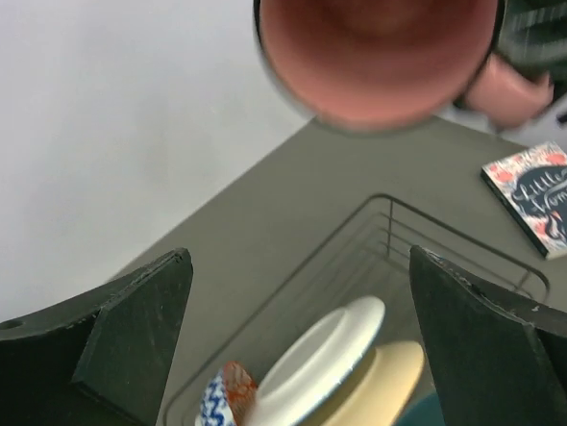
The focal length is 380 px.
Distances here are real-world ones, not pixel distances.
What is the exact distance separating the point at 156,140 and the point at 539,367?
0.623 meters

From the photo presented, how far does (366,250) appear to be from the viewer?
2.034 ft

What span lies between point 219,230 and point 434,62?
1.948ft

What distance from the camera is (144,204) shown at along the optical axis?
25.86 inches

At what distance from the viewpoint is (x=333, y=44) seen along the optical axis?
0.519 feet

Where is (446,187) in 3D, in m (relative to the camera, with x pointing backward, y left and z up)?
(-0.680, -0.300, 0.046)

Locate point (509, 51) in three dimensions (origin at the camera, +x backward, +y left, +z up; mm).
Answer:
(-134, -84, 60)

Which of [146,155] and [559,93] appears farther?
[146,155]

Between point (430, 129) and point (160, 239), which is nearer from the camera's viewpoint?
point (160, 239)

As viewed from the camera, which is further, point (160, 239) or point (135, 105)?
point (160, 239)

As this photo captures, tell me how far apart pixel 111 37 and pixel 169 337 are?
0.500 meters

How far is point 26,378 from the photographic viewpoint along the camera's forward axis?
0.063 metres

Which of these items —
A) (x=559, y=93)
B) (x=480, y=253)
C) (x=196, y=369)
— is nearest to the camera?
(x=559, y=93)

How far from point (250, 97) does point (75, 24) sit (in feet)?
1.050

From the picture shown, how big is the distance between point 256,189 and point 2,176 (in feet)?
1.344

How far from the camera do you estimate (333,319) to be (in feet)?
1.365

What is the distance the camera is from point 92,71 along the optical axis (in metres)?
0.500

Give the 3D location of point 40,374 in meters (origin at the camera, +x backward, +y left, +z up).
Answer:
(-0.066, 0.042, -0.028)

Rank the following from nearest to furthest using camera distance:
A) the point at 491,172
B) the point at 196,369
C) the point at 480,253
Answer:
the point at 196,369 < the point at 480,253 < the point at 491,172

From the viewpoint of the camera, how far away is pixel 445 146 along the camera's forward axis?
75.4cm

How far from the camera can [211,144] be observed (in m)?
0.704

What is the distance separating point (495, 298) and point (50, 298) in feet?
2.230

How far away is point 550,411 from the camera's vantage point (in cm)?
6.4
